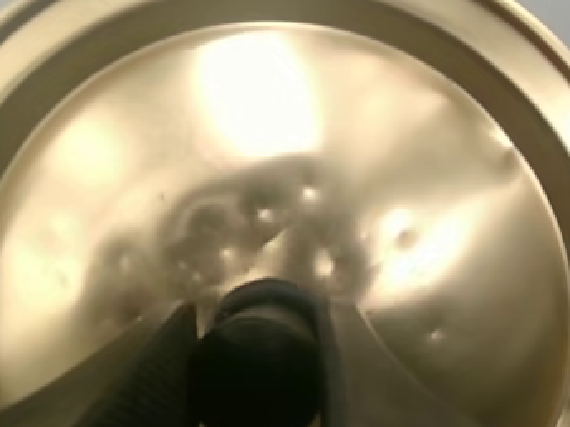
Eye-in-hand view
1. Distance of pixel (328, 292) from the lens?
It's about 14.0 centimetres away.
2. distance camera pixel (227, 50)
Estimated at 13.9 centimetres.
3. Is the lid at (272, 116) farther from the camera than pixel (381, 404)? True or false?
true
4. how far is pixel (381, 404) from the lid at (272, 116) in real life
approx 7.7 centimetres
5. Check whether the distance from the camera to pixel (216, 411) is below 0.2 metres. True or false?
true
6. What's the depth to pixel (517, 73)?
Close to 12.8 centimetres.
